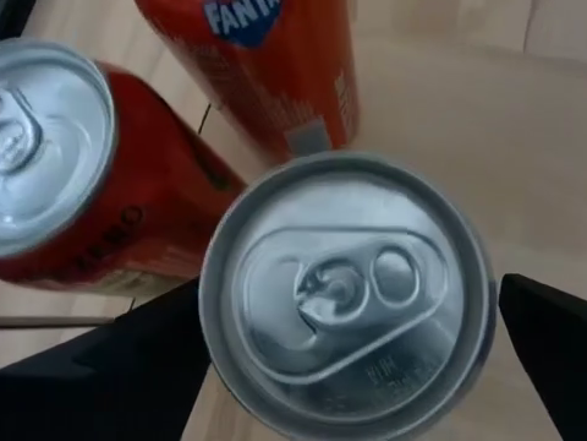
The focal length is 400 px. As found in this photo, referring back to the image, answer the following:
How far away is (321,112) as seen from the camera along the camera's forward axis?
15.5 centimetres

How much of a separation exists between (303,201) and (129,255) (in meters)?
0.05

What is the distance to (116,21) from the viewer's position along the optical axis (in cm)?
31.2

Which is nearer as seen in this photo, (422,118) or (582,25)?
(422,118)

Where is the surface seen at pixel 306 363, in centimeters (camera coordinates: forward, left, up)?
(6.9, -0.2, -2.5)

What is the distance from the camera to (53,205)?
0.268ft

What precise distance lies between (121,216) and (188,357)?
0.110ft

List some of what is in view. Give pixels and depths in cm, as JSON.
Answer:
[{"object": "orange can", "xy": [267, 67], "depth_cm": 11.9}]

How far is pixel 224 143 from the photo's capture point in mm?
216

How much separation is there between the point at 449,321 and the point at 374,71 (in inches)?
6.84

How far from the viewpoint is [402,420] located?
0.07 m

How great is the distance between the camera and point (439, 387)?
6.5 cm

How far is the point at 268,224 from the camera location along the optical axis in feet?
0.25

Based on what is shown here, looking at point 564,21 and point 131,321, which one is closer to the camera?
point 131,321

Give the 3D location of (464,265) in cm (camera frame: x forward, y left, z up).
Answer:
(6.9, -3.1, -0.8)

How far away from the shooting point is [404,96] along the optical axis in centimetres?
20.3

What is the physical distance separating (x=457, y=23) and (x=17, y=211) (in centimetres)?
26.0

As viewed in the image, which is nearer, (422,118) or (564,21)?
(422,118)
